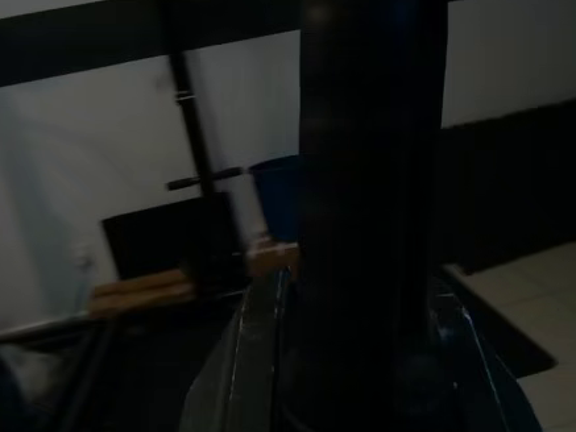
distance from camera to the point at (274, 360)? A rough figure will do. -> 7 centimetres
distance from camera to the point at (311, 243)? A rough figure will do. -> 6 centimetres
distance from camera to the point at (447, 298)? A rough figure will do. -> 8 centimetres
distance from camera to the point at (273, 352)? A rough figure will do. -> 7 centimetres
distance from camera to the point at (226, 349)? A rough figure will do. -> 8 centimetres
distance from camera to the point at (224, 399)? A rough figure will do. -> 7 centimetres
